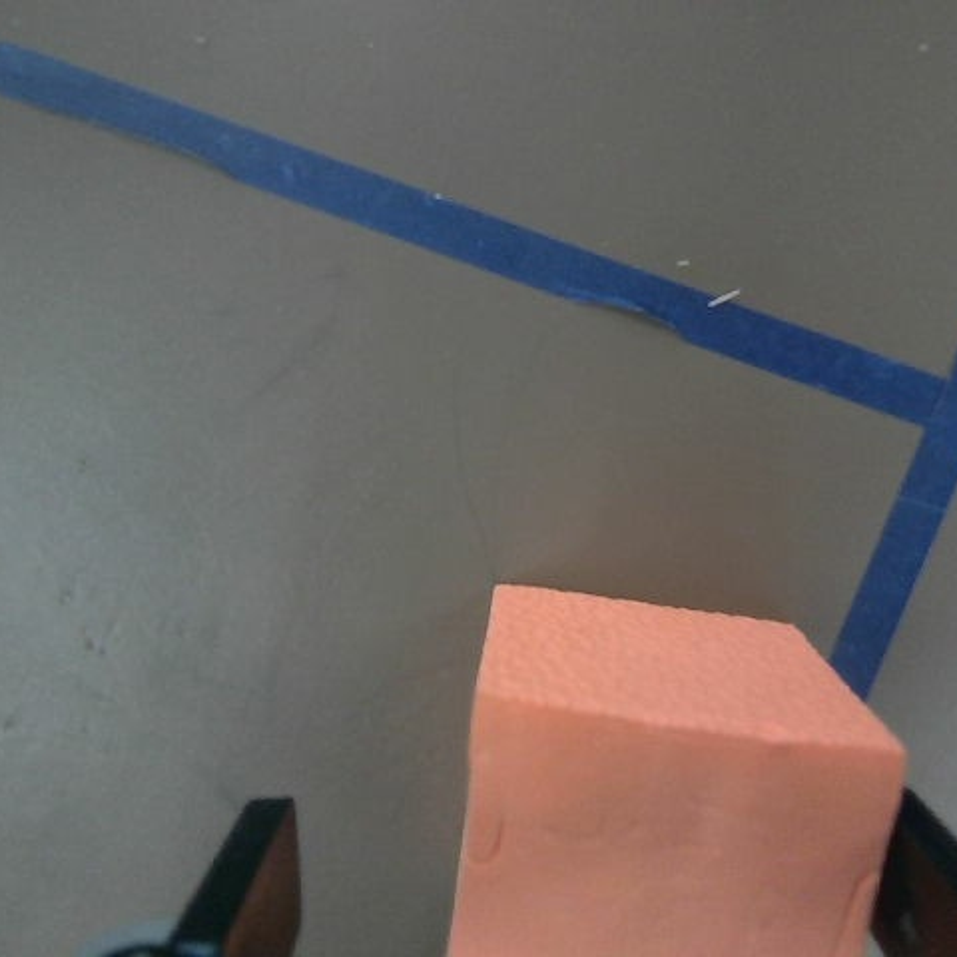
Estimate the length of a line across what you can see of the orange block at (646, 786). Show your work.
Physical size ≈ 5.7 cm
Endpoints: (471, 769), (894, 812)
Size in the image = sqrt((894 - 471)^2 + (812 - 769)^2) = 425 px
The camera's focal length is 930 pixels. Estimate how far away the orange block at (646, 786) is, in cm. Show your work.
Distance = focal length * physical size / size in the image = 930 * 5.7 / 425 = 12.5 cm
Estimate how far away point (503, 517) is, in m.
0.18
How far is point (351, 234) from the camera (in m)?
0.17
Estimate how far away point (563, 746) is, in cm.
12.3
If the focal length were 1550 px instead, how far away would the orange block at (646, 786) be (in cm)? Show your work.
Distance = focal length * physical size / size in the image = 1550 * 5.7 / 425 = 20.8 cm
